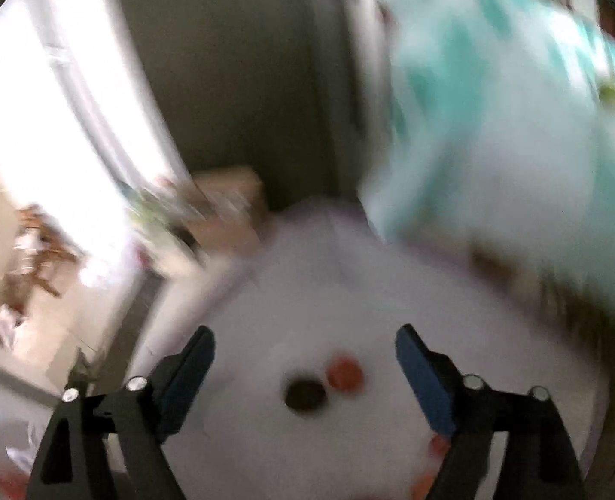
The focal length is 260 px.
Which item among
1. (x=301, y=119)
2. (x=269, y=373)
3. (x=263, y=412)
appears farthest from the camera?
(x=301, y=119)

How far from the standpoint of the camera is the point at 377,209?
0.152m

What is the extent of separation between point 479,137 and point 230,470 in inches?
13.06

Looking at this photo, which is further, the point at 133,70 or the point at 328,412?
the point at 133,70

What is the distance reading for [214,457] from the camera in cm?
20.0

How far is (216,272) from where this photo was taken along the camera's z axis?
918mm

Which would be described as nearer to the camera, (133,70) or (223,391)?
(223,391)

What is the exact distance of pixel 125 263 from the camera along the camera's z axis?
3.420 feet

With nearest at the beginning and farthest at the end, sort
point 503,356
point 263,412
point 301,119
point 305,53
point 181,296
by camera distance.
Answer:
1. point 503,356
2. point 263,412
3. point 305,53
4. point 301,119
5. point 181,296

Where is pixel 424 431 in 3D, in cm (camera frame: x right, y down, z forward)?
(11.6, 17.7, 19.6)

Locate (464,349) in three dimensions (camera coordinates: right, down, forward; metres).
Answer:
(0.156, 0.098, 0.217)

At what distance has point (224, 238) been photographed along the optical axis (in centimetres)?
89.1

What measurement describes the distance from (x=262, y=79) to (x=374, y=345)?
27.29 inches

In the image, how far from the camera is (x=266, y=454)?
0.685 ft

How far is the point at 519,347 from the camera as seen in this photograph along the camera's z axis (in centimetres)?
18.9

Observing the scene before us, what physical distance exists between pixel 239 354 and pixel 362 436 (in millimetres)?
164

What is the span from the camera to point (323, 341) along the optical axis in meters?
0.279

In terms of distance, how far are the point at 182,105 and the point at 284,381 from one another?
0.844 metres

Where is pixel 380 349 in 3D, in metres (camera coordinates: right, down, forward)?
(0.078, 0.106, 0.261)

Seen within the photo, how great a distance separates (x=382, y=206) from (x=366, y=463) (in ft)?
0.765

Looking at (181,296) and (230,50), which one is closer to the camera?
(230,50)

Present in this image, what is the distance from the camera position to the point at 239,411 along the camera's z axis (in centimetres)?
24.1

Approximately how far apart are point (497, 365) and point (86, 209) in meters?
1.495
